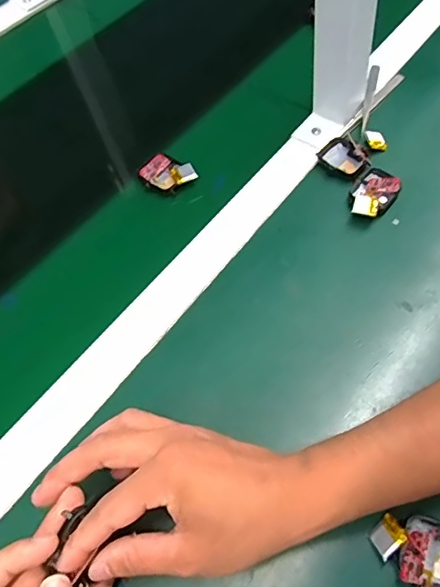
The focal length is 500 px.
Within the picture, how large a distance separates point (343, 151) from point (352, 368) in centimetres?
21.5

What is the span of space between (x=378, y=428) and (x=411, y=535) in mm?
76

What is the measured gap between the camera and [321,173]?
460 mm

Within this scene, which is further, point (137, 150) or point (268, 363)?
point (137, 150)

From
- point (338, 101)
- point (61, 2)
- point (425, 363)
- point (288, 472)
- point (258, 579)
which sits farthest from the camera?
point (61, 2)

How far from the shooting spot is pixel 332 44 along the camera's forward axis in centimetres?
42.2

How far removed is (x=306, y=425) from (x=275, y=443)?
2.5cm

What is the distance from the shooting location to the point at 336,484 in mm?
276

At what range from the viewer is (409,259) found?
0.411 m

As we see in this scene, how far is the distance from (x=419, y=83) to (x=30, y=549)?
518mm

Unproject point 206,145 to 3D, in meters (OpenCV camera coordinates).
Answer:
(-0.012, -0.162, 0.549)

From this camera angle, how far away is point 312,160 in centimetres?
46.6

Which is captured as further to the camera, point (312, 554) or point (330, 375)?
point (330, 375)

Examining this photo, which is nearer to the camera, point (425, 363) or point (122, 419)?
point (122, 419)

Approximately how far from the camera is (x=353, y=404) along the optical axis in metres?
0.360

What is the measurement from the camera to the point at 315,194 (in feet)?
1.484

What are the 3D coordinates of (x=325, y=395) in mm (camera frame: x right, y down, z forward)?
(79, 75, 366)

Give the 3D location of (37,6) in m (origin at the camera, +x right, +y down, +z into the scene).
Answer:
(-0.225, -0.363, 0.658)

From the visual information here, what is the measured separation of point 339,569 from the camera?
1.025 ft

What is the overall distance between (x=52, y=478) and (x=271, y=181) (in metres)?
0.300

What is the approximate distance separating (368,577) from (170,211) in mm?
340

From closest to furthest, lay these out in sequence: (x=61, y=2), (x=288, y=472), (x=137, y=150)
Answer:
(x=288, y=472) → (x=61, y=2) → (x=137, y=150)

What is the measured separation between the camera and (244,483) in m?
0.277
